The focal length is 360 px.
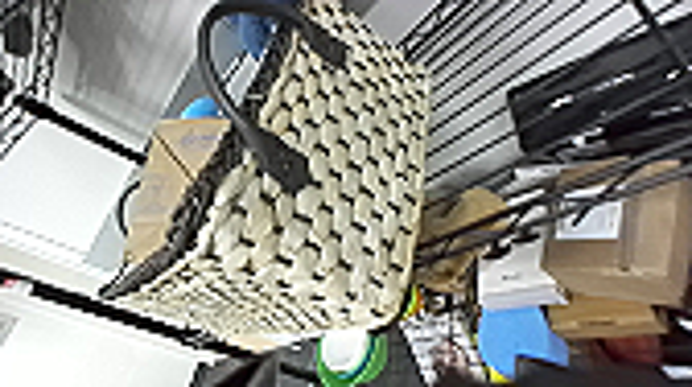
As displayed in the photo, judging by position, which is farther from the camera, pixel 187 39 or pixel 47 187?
pixel 47 187

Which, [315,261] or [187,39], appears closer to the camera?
[315,261]

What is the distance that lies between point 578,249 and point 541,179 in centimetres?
19.2

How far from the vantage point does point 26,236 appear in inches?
53.69

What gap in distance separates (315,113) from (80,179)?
0.988 meters

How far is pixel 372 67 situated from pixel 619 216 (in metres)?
0.357

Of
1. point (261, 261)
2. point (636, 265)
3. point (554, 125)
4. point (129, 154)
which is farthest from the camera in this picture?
point (129, 154)

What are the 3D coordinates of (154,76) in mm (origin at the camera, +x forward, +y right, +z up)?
(687, -349, 232)

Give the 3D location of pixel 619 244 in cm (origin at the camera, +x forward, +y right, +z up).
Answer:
(42.4, 33.7, -5.7)

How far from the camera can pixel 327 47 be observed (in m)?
0.299

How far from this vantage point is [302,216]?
252 millimetres

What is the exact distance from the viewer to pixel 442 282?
629 mm

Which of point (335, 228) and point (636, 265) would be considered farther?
point (636, 265)

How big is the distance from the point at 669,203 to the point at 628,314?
0.152 m

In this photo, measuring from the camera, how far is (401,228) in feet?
1.036

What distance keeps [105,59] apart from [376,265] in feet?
2.242

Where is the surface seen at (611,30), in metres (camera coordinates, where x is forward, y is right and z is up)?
(0.522, 0.404, 0.243)

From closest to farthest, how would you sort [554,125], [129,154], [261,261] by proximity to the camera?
[261,261], [554,125], [129,154]

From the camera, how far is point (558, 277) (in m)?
0.490

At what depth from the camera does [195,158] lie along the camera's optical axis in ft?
1.062

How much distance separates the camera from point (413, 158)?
344mm

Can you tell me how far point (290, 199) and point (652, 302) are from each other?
1.551 ft

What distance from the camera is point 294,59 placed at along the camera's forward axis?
0.279 meters
